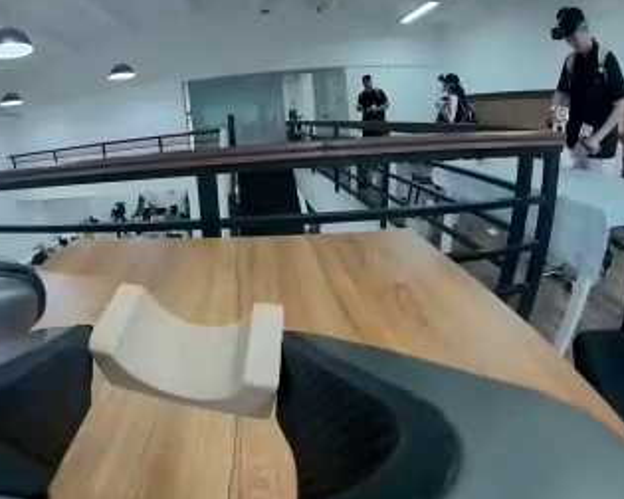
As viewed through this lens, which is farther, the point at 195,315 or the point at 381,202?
the point at 381,202

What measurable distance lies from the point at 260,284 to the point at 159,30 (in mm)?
6790

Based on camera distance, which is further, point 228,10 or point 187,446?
point 228,10

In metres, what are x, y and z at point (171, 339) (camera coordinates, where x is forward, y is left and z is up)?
(0.094, 0.045, -0.033)

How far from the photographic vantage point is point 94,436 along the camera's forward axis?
0.26m

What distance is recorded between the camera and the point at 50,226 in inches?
31.82

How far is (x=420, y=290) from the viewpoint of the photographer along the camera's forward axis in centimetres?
63.7

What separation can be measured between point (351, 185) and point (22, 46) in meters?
4.32

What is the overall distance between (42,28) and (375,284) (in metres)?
6.65

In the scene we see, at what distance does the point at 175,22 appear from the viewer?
4.68 meters

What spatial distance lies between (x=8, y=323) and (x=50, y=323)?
0.49 meters

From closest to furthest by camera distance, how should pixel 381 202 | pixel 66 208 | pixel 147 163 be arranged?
pixel 147 163, pixel 381 202, pixel 66 208

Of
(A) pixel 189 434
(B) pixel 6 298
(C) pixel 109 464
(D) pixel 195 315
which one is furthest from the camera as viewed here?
(D) pixel 195 315

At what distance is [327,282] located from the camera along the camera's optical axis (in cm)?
64.9

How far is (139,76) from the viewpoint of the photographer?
16.497ft

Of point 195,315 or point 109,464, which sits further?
point 195,315

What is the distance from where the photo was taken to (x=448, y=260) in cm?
75.4

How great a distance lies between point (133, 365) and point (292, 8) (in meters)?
7.27

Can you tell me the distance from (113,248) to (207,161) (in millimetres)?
383

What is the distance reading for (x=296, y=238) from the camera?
86.3 cm

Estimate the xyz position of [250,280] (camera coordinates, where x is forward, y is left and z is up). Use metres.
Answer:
(0.637, 0.125, -0.067)

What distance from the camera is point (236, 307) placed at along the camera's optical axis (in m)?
0.54

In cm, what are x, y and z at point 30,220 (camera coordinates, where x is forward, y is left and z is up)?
(515.1, 676.9, 43.4)
